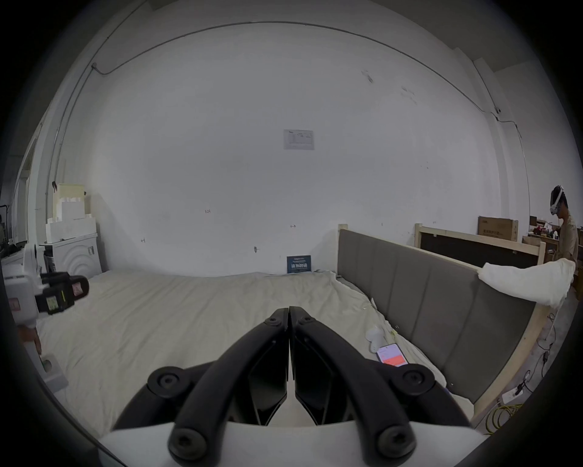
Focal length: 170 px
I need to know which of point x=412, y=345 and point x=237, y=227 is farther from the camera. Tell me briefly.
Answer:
Point x=237, y=227 lies farther out.
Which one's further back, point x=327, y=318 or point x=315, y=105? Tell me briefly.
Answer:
Point x=315, y=105 is the more distant one.
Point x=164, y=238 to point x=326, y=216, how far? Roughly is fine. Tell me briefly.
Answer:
Somewhere around 1253 mm.
